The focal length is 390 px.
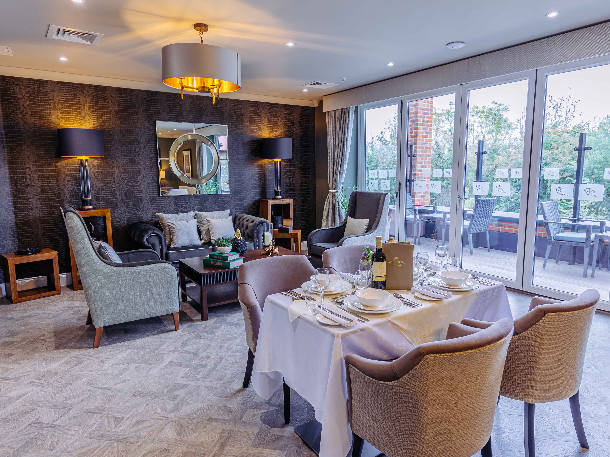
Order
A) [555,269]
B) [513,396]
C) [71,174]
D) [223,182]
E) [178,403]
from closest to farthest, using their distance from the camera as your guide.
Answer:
[513,396] → [178,403] → [555,269] → [71,174] → [223,182]

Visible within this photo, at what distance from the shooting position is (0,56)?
4113 millimetres

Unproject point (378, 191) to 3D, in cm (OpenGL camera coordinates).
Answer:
(114, 57, -595)

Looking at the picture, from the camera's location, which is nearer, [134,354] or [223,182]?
[134,354]

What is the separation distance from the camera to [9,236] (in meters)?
4.64

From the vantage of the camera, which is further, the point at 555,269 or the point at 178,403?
the point at 555,269

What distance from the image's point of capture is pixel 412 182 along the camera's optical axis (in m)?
5.43

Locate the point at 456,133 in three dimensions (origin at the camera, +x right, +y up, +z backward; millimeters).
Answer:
(1854, 1166, -4738)

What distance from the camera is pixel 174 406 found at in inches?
93.4

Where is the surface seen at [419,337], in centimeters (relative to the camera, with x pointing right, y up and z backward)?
(55, -53, -186)

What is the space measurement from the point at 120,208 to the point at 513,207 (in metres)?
4.95

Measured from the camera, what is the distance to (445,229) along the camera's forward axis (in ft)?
16.5

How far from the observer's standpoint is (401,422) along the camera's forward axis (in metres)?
1.35

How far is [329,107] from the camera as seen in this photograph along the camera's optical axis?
649 cm

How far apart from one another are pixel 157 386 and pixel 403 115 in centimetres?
453

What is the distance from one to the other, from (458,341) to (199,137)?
532 cm

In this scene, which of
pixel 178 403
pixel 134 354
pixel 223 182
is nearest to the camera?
pixel 178 403

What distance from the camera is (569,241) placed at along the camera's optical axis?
12.9 ft

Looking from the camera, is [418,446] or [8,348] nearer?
[418,446]

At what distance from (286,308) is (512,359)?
3.44ft

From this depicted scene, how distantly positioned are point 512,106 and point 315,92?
9.90 ft

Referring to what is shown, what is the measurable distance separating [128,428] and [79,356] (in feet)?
3.88

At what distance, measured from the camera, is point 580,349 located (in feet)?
5.56
